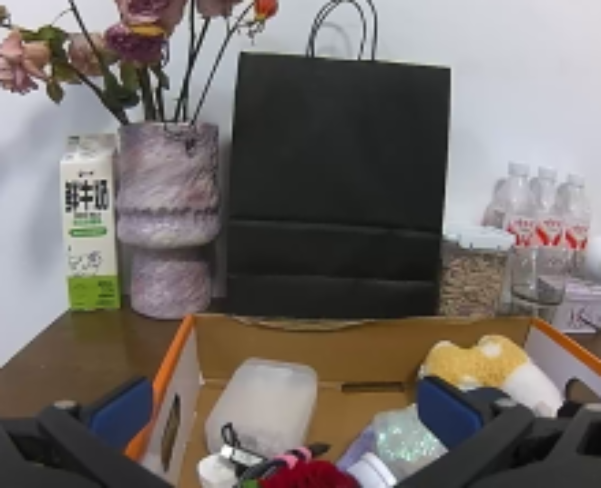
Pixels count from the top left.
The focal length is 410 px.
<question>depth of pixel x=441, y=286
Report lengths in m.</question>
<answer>0.513 m</answer>
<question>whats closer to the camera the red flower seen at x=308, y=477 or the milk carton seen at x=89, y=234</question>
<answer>the red flower</answer>
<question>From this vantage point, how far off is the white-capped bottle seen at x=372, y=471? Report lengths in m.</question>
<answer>0.192 m</answer>
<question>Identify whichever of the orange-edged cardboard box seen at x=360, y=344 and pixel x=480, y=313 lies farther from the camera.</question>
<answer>pixel x=480, y=313</answer>
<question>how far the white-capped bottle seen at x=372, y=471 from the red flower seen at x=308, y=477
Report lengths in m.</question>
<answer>0.035 m</answer>
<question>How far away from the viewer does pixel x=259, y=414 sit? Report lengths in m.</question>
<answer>0.256 m</answer>
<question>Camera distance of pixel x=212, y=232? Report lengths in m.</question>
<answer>0.496 m</answer>
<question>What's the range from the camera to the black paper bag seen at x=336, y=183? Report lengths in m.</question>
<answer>0.476 m</answer>
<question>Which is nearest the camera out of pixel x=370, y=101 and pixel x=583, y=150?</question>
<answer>pixel x=370, y=101</answer>
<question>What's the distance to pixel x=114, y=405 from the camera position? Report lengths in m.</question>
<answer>0.109 m</answer>
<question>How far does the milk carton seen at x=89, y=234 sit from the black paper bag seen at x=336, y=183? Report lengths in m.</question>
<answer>0.320 m</answer>
